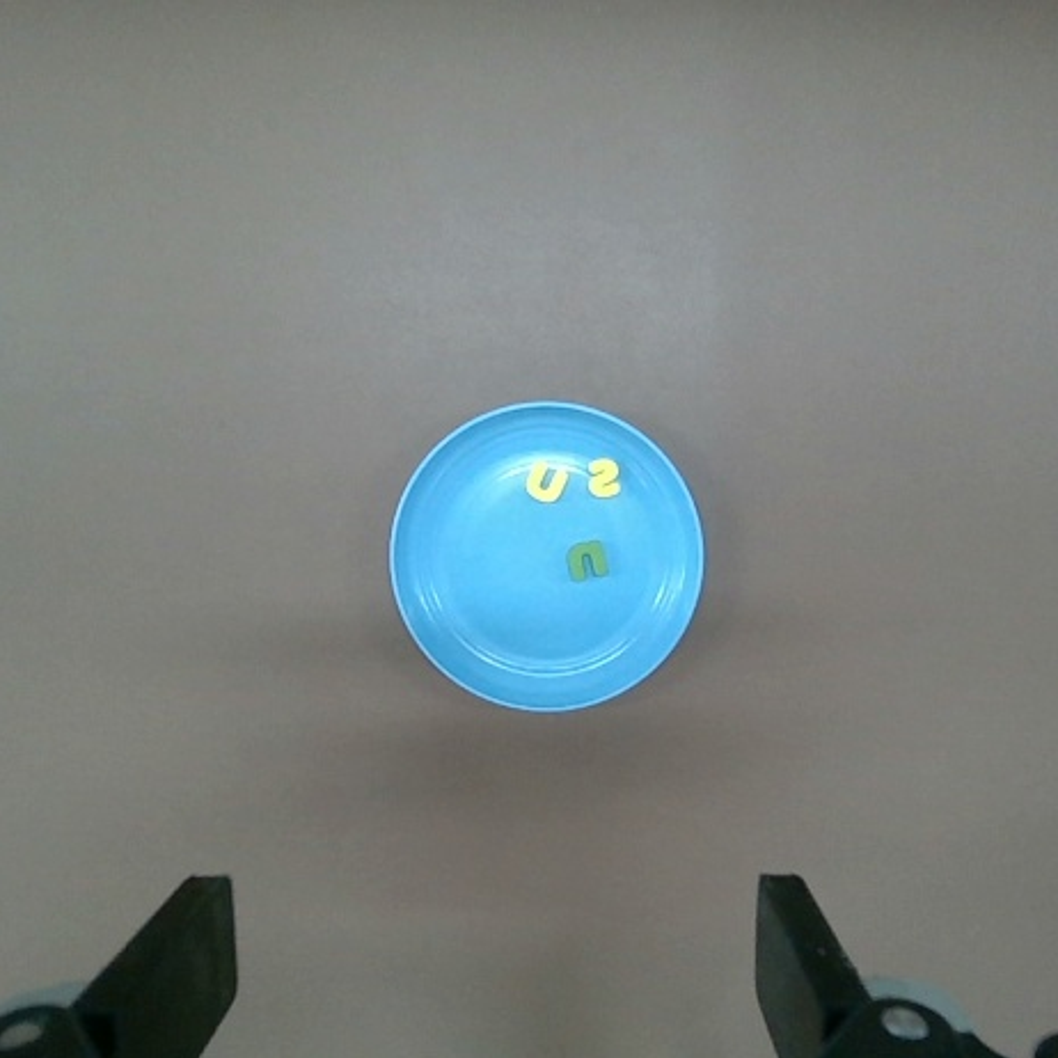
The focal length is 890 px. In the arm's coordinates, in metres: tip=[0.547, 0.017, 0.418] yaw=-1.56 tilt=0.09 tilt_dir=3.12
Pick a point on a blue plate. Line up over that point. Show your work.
Blue plate: at (543, 543)
Spot straight below the gripper: (540, 543)
Error right in the picture ≈ 0.002 m
Error up in the picture ≈ 0.000 m
Picture right, in the arm's axes = (cos(yaw), sin(yaw)) = (cos(-1.56), sin(-1.56)) = (0.011, -1.000)
Picture up, in the arm's axes = (-sin(yaw), cos(yaw)) = (1.000, 0.011)
Move = error right × picture right + error up × picture up = 0.002 × (0.011, -1.000) + 0.000 × (1.000, 0.011) = (0.000, -0.002) m
New position = tip + move = (0.547, 0.017) + (0.000, -0.002) = (0.547, 0.015) m
Length of the move = √(0.000² + (-0.002)²) = 0.002 m
Already lined up (within 0.02 m)? 0.002 < 0.02, so yes
